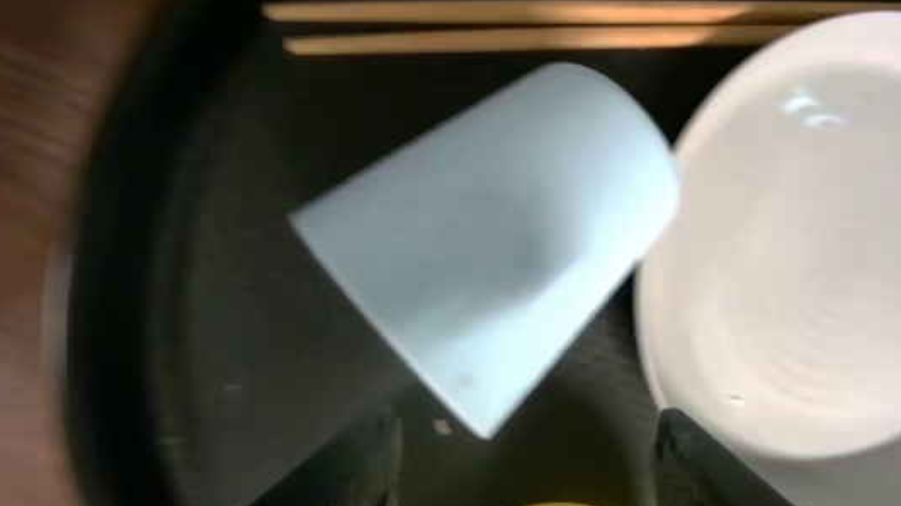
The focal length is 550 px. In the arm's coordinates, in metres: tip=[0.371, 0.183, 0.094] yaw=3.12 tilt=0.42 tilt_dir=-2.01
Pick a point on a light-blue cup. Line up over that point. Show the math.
Light-blue cup: pixel (480, 240)
Going straight down, the gripper lands at: (497, 379)
Offset right in the picture: about -0.004 m
Offset up in the picture: about 0.032 m
Picture right, in the arm's axes = (cos(yaw), sin(yaw)) = (cos(3.12), sin(3.12)) = (-1.000, 0.022)
Picture up, in the arm's axes = (-sin(yaw), cos(yaw)) = (-0.022, -1.000)
Move = offset right * picture right + offset up * picture up = -0.004 * (-1.000, 0.022) + 0.032 * (-0.022, -1.000) = (0.003, -0.032) m
Goal = tip + move = (0.371, 0.183) + (0.003, -0.032) = (0.374, 0.151) m
Distance to move = sqrt(0.003^2 + (-0.032)^2) = 0.032 m
Lined up before the move (within 0.02 m)? 0.032 >= 0.02, so no
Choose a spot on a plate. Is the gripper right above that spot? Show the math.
Plate: pixel (854, 313)
Going straight down, the gripper lands at: (497, 379)
Offset right in the picture: about 0.150 m
Offset up in the picture: about -0.001 m
Picture right, in the arm's axes = (cos(yaw), sin(yaw)) = (cos(3.12), sin(3.12)) = (-1.000, 0.022)
Picture up, in the arm's axes = (-sin(yaw), cos(yaw)) = (-0.022, -1.000)
Move = offset right * picture right + offset up * picture up = 0.150 * (-1.000, 0.022) + (-0.001) * (-0.022, -1.000) = (-0.150, 0.004) m
Goal = tip + move = (0.371, 0.183) + (-0.150, 0.004) = (0.221, 0.187) m
Distance to move = sqrt((-0.150)^2 + 0.004^2) = 0.150 m
Lined up (within 0.02 m)? 0.150 >= 0.02, so no
